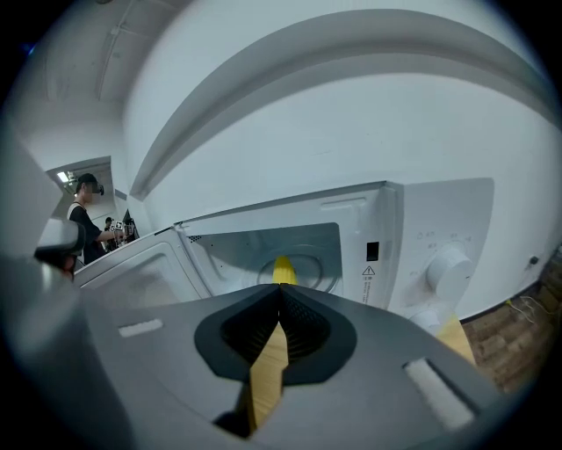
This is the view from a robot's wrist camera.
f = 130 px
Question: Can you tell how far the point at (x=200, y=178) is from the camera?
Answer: 0.691 m

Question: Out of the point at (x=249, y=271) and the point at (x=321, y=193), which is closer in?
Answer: The point at (x=321, y=193)

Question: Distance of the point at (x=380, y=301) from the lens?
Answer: 0.115 m

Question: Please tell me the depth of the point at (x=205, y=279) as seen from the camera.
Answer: 0.274 m

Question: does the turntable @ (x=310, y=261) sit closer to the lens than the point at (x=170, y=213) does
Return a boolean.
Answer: True

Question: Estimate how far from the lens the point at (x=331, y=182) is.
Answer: 0.436 m

